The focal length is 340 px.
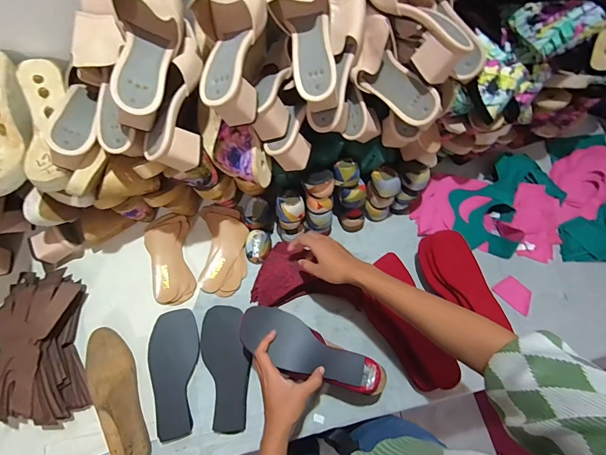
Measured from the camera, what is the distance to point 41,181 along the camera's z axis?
51.0cm

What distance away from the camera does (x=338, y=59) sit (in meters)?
0.543

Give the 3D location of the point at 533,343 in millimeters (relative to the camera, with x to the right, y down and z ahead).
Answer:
(237, 120, 338)

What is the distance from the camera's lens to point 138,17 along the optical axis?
0.488 m

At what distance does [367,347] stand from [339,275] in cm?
19.3

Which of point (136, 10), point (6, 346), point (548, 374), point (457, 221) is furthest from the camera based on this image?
point (457, 221)

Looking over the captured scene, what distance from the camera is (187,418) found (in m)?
0.579

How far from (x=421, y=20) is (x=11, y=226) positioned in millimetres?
763

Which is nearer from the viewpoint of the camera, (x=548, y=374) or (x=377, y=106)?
(x=548, y=374)

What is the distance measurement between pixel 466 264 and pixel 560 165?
15.20 inches

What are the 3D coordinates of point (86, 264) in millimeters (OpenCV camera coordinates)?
(-420, 76, 681)

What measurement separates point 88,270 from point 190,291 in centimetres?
20.5

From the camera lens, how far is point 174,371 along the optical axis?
23.60 inches

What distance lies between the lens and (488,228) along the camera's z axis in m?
0.733

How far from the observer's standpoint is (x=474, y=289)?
1.985 ft

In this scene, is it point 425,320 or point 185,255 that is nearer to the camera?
point 425,320

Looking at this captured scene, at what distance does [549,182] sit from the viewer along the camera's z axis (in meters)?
0.751

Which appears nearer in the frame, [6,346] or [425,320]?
[425,320]

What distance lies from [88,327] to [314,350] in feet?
1.386

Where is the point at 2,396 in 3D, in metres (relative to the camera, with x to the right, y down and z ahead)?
(-0.478, 0.271, 0.547)

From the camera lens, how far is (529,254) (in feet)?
2.300

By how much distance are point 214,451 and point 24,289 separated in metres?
0.438

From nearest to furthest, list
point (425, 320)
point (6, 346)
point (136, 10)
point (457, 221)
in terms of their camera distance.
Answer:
point (425, 320), point (136, 10), point (6, 346), point (457, 221)
